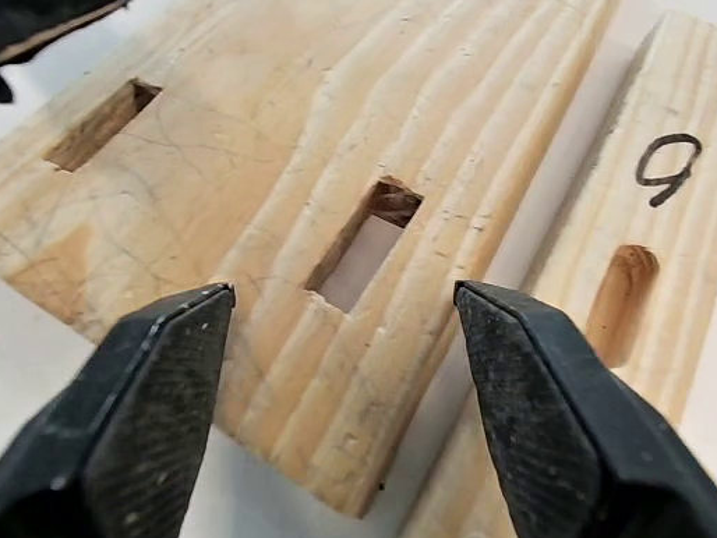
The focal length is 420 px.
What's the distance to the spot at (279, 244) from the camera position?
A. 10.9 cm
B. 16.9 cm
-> A
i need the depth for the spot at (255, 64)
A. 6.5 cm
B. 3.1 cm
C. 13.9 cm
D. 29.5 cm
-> C
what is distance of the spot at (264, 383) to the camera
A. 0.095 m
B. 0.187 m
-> A
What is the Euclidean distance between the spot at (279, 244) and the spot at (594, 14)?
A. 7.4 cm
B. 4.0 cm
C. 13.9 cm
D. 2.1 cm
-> C
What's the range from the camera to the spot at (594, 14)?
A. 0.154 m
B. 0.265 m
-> A
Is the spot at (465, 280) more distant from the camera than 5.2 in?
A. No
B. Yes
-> A
